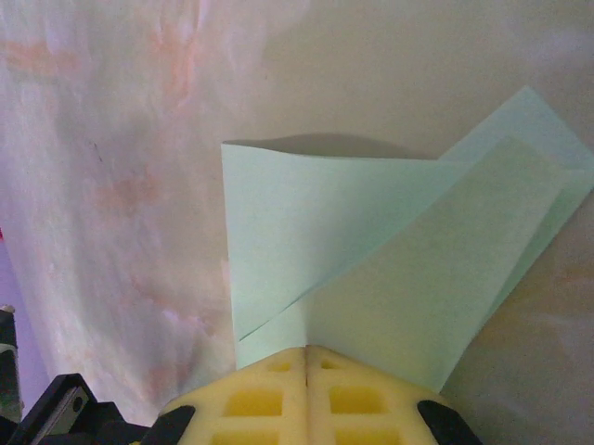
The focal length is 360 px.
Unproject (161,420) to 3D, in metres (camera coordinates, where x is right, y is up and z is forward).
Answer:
(-0.023, -0.033, 0.060)

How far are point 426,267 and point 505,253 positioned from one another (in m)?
0.014

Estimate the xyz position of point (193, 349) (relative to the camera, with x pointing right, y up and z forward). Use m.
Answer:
(-0.043, -0.051, 0.147)

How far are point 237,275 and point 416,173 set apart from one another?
0.219 feet

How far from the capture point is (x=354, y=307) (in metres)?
0.081

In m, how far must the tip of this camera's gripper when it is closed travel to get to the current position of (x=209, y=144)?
0.067

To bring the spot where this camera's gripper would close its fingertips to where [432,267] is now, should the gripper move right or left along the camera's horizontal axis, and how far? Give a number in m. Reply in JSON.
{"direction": "right", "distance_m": 0.022}

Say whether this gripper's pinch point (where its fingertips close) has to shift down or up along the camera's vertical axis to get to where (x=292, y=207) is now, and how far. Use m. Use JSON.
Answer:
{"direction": "up", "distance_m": 0.040}

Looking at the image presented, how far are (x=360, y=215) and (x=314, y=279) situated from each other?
0.022 metres

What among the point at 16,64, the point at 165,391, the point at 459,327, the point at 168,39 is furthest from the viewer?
the point at 16,64

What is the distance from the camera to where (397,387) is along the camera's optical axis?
0.068m

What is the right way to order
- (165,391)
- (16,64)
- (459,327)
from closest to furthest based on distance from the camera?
(459,327), (165,391), (16,64)

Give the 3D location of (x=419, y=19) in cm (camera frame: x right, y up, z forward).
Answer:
(1.9, 3.2, 5.7)

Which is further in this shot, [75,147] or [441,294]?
[75,147]

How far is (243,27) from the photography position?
8.4cm

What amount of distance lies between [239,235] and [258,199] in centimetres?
1.5

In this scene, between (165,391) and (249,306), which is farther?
(165,391)

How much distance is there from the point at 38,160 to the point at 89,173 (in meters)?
0.111

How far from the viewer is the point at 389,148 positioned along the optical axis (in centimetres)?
6.6

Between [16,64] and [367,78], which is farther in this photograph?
[16,64]

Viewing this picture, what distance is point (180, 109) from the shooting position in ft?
0.364

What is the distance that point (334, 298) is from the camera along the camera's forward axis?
0.277 feet

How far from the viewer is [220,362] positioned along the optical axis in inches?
5.24

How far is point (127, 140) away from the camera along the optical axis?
144mm

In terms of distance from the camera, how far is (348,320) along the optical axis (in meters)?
0.083

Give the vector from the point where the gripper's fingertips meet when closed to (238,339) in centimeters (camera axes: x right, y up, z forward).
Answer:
(-2.2, -0.2, 2.7)

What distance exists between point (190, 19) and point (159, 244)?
8.5 centimetres
